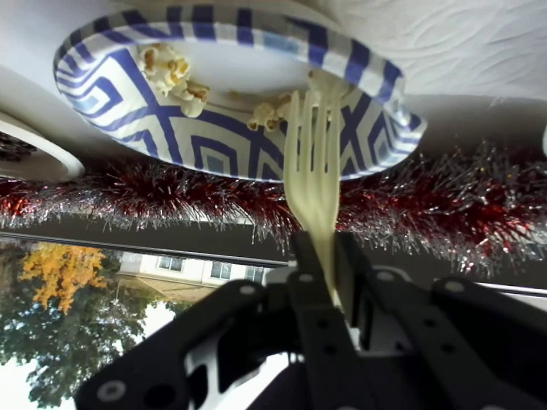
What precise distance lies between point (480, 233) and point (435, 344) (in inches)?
7.17

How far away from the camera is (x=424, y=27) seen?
15.4cm

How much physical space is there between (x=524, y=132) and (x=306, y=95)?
0.120 m

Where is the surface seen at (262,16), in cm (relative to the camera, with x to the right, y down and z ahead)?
(-0.3, -5.0, 11.2)

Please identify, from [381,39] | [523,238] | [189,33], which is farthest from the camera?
[523,238]

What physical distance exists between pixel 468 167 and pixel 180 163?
16.6cm

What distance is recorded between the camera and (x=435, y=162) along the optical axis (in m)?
0.266

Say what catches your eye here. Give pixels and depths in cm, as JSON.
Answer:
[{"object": "pale cream fork", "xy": [311, 171], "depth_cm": 17.2}]

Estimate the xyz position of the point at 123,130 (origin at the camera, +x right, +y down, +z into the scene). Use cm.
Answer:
(-7.4, -3.7, 20.1)

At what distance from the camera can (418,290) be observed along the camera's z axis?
0.123 metres

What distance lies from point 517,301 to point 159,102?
0.174 m

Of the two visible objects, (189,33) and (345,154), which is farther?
(345,154)

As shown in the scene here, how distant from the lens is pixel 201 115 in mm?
228

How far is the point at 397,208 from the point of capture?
27.6cm

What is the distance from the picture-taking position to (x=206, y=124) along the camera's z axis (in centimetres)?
23.0

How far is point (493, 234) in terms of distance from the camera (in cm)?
24.9

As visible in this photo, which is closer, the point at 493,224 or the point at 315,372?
the point at 315,372

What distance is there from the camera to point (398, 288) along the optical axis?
121mm
